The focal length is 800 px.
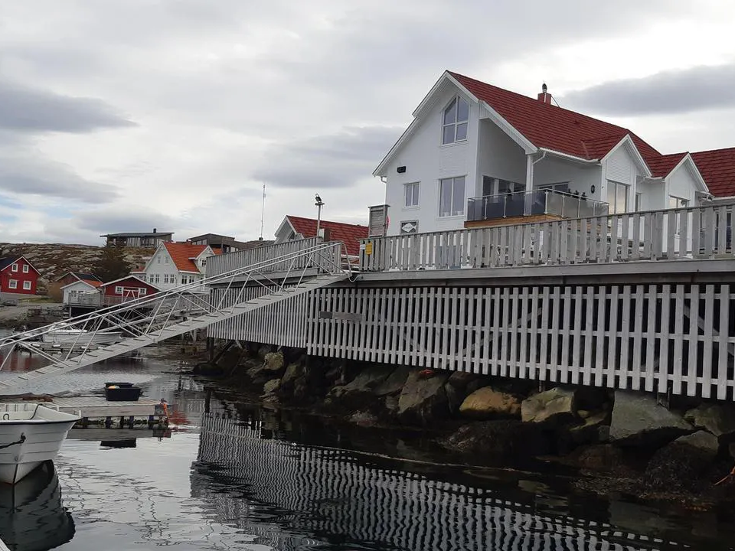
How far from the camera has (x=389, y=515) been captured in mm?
14738

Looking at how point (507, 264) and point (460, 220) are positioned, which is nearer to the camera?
point (507, 264)

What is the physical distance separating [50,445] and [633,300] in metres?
13.4

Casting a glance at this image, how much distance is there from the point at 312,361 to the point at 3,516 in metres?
16.8

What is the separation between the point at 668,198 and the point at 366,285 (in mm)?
13045

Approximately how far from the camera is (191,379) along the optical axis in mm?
39620

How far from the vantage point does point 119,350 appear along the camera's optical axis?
2183 centimetres

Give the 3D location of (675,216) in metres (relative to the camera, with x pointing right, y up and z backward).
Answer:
(6.86, 1.32, -17.77)

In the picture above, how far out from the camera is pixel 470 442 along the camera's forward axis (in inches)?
814

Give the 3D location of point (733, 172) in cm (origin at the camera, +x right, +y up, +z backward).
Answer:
(1545, 434, -3364)

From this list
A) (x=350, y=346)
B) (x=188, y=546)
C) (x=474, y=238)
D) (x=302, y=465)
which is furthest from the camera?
(x=350, y=346)

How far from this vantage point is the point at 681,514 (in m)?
14.6

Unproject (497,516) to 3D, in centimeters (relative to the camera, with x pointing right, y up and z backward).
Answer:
(236, -438, -1453)

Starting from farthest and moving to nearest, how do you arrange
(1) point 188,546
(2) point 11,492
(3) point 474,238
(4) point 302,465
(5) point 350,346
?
(5) point 350,346 > (3) point 474,238 > (4) point 302,465 > (2) point 11,492 > (1) point 188,546

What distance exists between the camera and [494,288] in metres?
22.1

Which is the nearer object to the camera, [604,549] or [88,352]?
[604,549]

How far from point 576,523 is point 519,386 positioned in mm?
7720

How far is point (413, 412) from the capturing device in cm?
2337

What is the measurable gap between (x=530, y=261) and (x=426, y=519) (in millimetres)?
8607

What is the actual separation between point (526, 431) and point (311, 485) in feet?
19.2

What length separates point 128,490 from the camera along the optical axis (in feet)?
52.8

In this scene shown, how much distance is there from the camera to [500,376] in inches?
862
